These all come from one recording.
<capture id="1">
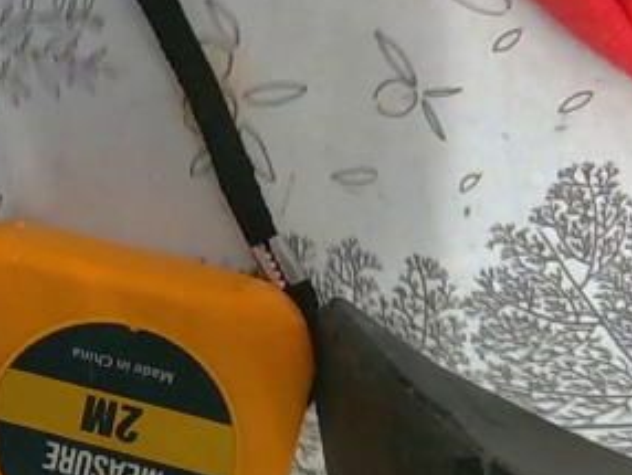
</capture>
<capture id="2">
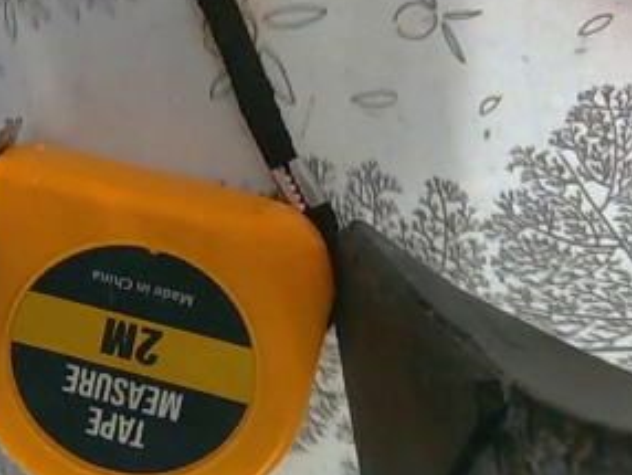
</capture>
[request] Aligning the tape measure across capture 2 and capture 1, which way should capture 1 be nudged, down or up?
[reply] Up
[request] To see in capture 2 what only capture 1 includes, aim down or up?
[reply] Up
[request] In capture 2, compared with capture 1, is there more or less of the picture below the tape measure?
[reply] More
